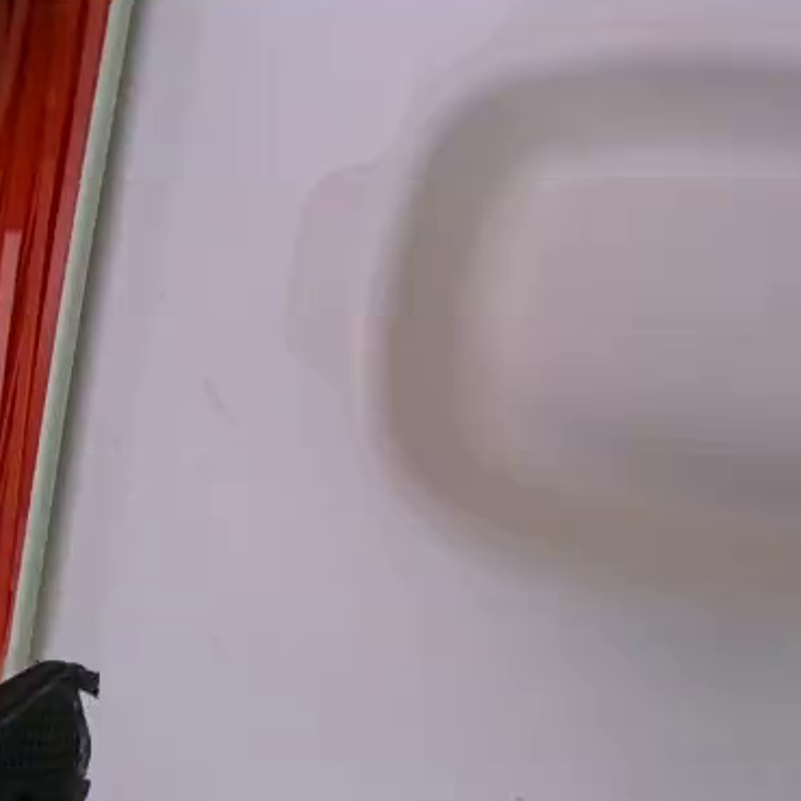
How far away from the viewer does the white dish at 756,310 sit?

24.4 cm

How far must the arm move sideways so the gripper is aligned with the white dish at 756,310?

7.5 cm right

